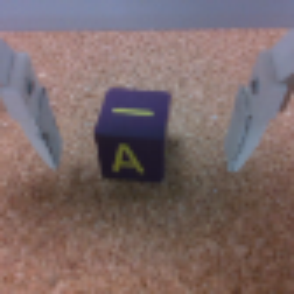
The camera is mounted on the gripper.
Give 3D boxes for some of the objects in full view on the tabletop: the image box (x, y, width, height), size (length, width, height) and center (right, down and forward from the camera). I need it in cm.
purple cube: [94, 88, 78, 94], [3.5, 3.4, 3.5], [-0.6, -0.6, 19.5] cm

